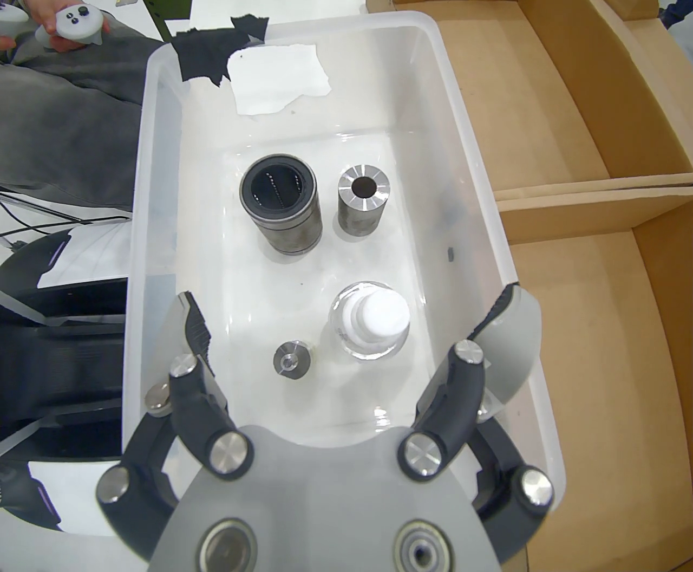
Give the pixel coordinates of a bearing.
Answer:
(282, 209)

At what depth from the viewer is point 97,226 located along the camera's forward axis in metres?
0.50

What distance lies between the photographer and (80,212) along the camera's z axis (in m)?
0.50

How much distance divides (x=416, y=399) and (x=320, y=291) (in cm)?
11.9

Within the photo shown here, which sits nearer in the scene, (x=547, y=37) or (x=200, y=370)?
(x=200, y=370)

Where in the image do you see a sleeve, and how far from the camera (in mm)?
[361,204], 188 mm

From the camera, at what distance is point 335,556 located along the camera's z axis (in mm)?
43

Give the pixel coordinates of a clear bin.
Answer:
(138, 217)

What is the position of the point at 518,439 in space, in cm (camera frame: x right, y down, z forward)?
(9.3, 8.4, 12.5)

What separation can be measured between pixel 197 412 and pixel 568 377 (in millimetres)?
269

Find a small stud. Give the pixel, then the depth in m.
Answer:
[293, 359], 0.166 m

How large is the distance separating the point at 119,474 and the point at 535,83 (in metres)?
0.44

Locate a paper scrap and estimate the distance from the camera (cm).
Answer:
(275, 75), 19.4 cm

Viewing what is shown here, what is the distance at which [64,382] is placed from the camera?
44.7 centimetres

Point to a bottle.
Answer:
[374,324]

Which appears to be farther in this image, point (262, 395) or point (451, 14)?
point (451, 14)

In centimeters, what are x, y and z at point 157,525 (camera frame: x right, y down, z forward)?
(-4.4, 6.1, 5.7)

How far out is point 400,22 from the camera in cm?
16.8

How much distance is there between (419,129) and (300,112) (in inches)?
4.21

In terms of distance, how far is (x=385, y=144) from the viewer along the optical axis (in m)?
0.26

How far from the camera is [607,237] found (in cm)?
22.6

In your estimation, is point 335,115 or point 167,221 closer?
point 167,221

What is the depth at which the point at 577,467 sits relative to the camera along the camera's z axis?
18.4 centimetres
